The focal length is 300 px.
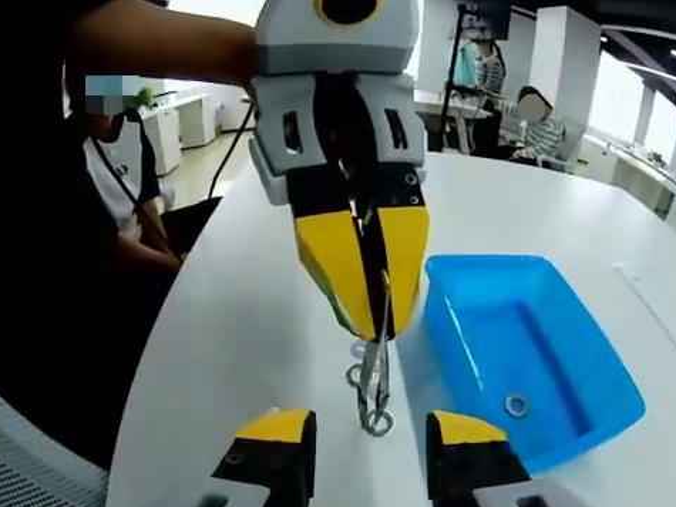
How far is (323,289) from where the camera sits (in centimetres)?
11.1

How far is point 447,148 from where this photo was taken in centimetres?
217.6

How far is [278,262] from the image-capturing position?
0.30 metres

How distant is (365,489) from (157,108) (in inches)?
155.48

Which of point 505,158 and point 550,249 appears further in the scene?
point 505,158

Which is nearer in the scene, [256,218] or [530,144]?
[256,218]

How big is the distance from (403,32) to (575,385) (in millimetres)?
259

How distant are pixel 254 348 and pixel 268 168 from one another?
0.15m

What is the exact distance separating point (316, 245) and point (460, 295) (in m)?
0.18

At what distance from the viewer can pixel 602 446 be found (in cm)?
11.9

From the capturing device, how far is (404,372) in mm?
197

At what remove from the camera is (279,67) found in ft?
0.40

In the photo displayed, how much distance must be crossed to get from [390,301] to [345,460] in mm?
113

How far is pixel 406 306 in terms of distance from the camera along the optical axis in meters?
0.10

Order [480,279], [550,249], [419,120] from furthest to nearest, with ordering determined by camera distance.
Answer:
[550,249] → [480,279] → [419,120]

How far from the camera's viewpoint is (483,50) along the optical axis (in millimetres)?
1405

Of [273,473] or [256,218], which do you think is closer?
[273,473]

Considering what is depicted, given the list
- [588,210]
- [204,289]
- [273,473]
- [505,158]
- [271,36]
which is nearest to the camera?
[273,473]

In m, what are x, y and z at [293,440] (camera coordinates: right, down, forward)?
(-0.016, 0.058, 0.081)

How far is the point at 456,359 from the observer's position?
16.7cm

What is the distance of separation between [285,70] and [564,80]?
434.4 centimetres

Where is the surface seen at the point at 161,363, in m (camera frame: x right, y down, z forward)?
(-0.142, 0.082, 0.197)

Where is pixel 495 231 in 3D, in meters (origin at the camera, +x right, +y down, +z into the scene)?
(0.211, -0.033, 0.366)
